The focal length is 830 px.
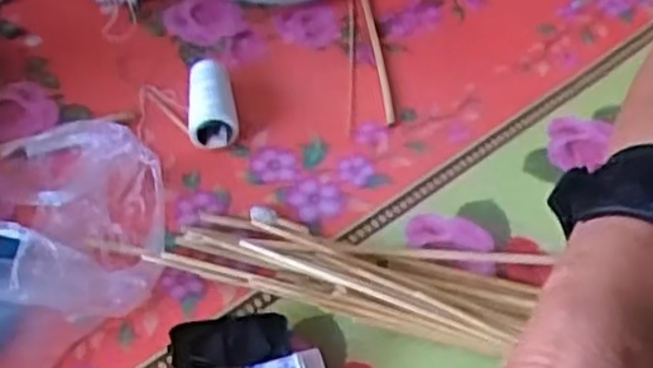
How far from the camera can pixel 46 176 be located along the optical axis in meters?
0.846

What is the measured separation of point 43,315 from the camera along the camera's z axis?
73.1 centimetres

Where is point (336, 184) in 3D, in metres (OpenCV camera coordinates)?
(0.010, 0.000, 0.903)

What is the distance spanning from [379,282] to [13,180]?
1.284ft

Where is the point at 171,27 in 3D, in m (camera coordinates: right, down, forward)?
(-0.196, -0.198, 1.039)

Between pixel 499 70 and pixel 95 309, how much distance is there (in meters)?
0.602

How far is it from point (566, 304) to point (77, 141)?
0.692 meters

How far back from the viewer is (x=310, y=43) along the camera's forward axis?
1.064m

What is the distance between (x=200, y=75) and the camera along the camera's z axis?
93.5cm

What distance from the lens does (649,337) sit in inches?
10.37

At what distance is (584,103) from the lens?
102.2cm

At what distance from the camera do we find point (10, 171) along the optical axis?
850 millimetres

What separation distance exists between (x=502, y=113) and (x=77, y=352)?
0.564 meters

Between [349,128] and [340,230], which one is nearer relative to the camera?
[340,230]

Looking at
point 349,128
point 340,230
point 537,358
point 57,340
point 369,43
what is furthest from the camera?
point 369,43

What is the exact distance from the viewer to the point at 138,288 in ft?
2.398

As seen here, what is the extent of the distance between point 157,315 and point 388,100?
37.9 centimetres

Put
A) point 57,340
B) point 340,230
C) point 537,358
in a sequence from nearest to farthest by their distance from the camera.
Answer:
point 537,358 → point 57,340 → point 340,230

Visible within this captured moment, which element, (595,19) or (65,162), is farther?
(595,19)

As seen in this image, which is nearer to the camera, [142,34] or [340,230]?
[340,230]

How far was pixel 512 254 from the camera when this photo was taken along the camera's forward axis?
0.854 meters

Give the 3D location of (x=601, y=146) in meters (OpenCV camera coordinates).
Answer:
(0.308, -0.042, 0.973)

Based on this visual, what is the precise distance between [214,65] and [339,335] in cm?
36.0
